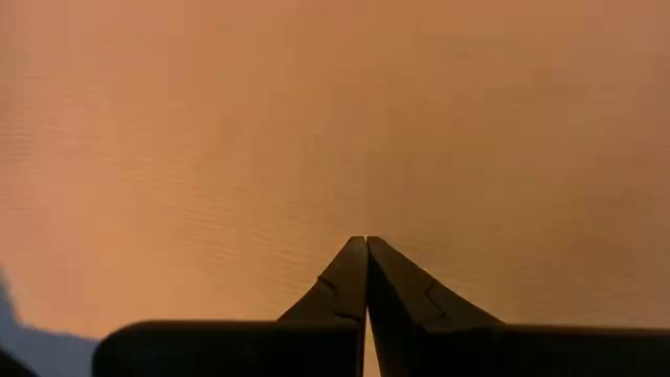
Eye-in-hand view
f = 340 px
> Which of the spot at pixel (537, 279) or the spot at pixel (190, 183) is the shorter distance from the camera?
the spot at pixel (537, 279)
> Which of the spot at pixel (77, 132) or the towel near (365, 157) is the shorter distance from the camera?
the towel near (365, 157)
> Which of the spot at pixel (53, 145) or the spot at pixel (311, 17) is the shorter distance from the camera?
the spot at pixel (311, 17)
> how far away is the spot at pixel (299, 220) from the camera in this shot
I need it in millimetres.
~127 millimetres
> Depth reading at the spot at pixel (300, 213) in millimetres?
~126 millimetres
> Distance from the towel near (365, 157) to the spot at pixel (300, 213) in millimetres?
~34 millimetres
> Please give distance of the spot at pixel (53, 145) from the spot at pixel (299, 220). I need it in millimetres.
~141 millimetres
